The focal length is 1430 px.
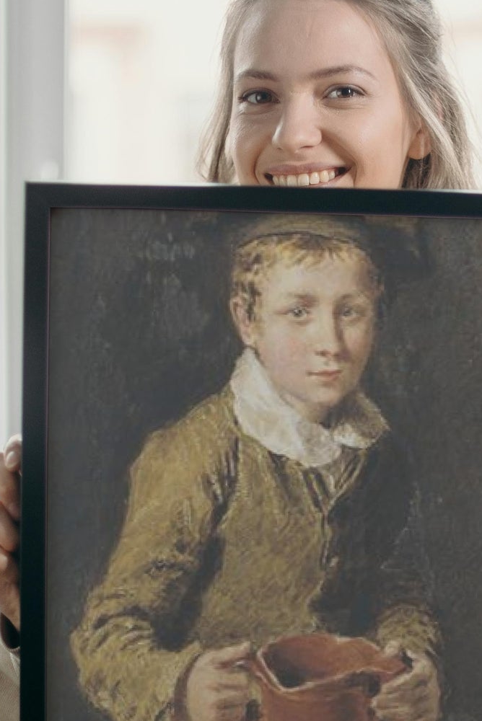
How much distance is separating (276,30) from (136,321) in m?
0.32

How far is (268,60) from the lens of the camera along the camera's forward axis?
42.5 inches

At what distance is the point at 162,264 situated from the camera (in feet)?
2.88

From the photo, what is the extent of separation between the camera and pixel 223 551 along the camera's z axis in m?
0.88

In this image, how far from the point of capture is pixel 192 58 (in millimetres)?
2592

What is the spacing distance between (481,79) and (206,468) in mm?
1839

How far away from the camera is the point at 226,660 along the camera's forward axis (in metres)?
0.87

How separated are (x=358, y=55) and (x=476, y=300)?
0.30 m

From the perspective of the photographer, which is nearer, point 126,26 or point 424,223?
point 424,223

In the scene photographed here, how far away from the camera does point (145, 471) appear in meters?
0.88

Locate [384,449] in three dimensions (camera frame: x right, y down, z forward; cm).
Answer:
(9, 5, 87)

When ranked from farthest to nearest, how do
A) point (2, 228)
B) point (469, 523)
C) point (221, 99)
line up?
point (2, 228), point (221, 99), point (469, 523)

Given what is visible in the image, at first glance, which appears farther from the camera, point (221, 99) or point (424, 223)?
point (221, 99)

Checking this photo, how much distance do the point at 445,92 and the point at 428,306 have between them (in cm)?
34

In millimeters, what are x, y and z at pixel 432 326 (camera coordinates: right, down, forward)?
(117, -21, 867)

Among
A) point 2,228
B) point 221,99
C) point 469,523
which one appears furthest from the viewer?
point 2,228

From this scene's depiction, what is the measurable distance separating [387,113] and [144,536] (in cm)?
40

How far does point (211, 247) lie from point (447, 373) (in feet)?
0.53

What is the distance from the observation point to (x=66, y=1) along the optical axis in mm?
2562

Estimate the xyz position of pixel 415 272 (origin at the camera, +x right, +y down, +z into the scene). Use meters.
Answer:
(0.11, -0.05, 0.87)

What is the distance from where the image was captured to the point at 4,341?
99.2 inches

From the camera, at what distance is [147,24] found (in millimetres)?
2601
